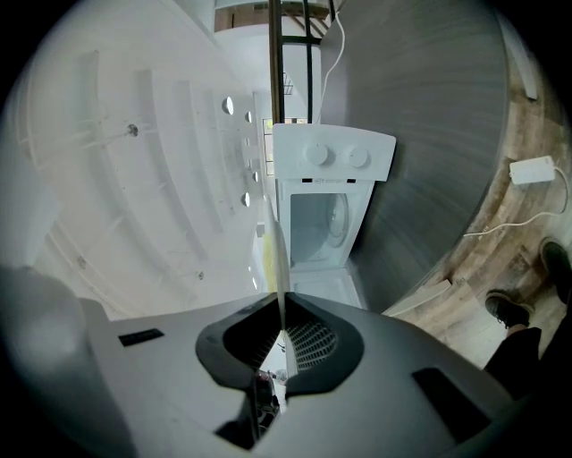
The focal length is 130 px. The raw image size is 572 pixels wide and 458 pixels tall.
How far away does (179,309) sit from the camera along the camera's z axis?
112.36 inches
